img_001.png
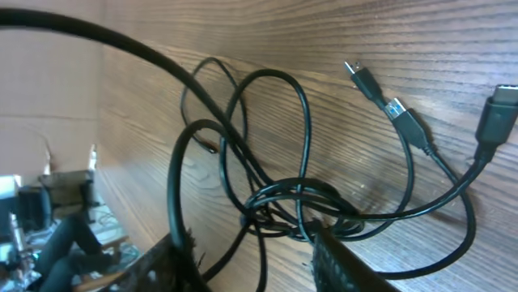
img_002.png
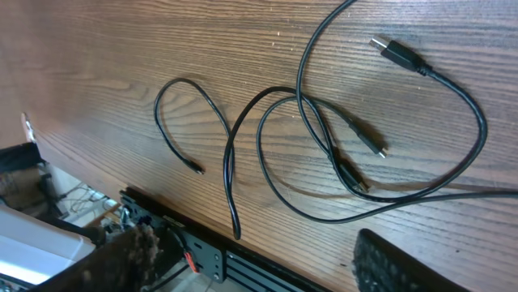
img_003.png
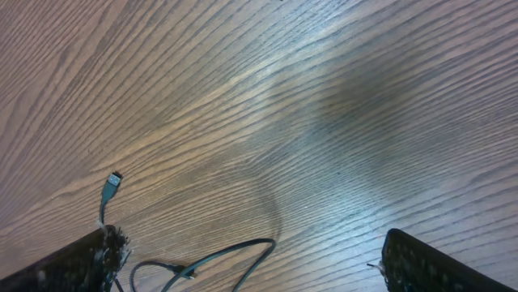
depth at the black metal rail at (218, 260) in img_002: 38.0 cm
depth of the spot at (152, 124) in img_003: 27.6 cm
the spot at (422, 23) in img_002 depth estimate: 18.8 cm
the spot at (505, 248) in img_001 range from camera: 16.9 cm
